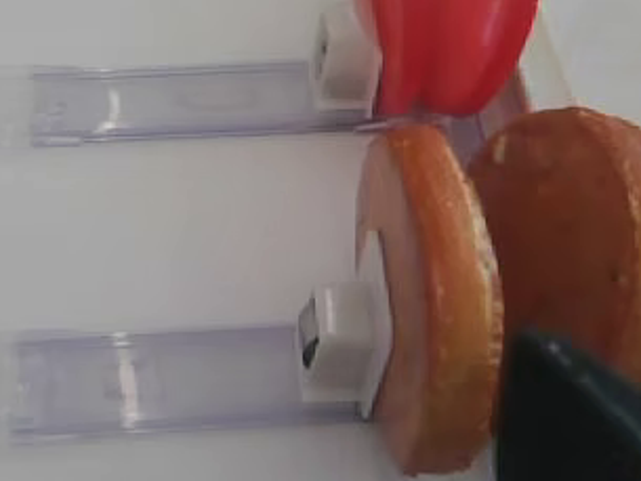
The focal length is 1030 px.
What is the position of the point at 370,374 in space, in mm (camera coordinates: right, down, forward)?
(14, 39, 310)

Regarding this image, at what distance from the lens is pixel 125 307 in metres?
0.347

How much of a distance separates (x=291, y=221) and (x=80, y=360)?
89mm

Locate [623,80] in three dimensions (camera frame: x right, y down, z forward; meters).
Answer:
(0.119, -0.064, 0.421)

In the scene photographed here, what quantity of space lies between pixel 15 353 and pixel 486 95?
0.179 metres

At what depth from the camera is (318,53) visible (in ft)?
1.269

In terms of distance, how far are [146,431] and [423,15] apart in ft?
0.526

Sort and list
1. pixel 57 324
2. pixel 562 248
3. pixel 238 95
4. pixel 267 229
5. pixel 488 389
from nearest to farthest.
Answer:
pixel 488 389 → pixel 562 248 → pixel 57 324 → pixel 267 229 → pixel 238 95

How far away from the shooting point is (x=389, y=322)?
0.286m

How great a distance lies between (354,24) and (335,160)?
0.054 m

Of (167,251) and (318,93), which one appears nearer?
(167,251)

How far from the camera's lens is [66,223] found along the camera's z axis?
0.361 meters

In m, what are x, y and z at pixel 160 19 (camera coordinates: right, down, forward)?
(-0.065, -0.090, 0.413)

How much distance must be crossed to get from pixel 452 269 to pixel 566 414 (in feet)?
0.491

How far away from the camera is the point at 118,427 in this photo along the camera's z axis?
32.6cm

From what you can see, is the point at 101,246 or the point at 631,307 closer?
the point at 631,307

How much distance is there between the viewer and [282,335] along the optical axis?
1.136ft

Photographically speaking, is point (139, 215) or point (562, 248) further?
point (139, 215)

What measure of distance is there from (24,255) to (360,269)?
119 mm

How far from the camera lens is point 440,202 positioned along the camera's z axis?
0.854 feet

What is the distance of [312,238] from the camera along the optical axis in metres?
0.369

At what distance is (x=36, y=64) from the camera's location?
0.395m

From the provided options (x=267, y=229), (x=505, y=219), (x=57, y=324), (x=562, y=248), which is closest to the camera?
(x=562, y=248)
